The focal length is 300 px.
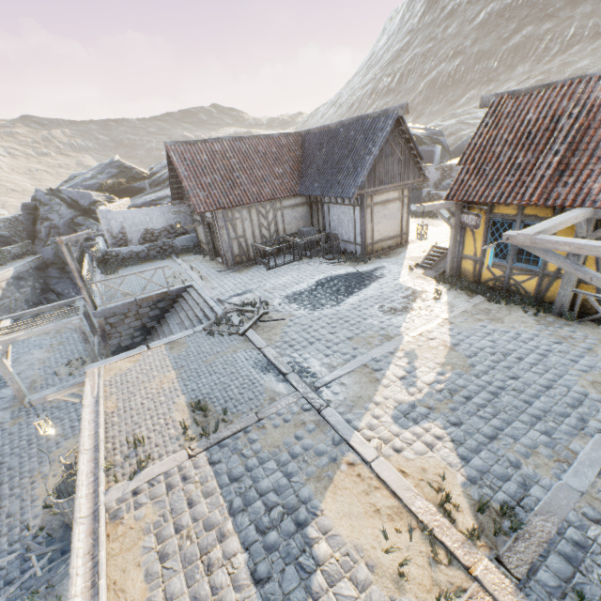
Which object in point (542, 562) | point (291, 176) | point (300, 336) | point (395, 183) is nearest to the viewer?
point (542, 562)

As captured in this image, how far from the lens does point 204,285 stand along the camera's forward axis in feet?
43.7

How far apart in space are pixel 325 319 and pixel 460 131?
166 ft

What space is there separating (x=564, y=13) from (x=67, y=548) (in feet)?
365

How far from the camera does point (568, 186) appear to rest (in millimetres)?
7469

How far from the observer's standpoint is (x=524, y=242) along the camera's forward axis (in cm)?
584

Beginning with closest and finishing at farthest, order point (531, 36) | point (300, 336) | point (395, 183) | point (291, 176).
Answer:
point (300, 336) → point (395, 183) → point (291, 176) → point (531, 36)

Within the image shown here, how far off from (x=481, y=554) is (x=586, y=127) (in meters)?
9.95

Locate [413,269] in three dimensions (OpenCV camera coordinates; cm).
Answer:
(469, -127, 1246)

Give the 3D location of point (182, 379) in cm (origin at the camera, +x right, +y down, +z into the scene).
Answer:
(-300, 202, 765)

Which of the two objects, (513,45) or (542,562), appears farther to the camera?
(513,45)

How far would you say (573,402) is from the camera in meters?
5.69

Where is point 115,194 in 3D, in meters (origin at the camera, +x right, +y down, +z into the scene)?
(-18.25, -10.39, 29.56)

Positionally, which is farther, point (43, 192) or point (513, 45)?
point (513, 45)

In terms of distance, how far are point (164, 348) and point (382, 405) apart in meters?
6.53

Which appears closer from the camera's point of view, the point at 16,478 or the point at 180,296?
the point at 16,478

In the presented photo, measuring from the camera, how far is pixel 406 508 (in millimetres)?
4359

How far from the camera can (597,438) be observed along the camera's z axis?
4992mm

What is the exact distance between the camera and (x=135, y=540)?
437 centimetres

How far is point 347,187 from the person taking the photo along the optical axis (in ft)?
42.2

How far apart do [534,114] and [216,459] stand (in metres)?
12.2

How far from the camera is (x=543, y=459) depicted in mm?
4777

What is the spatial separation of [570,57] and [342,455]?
9210 cm
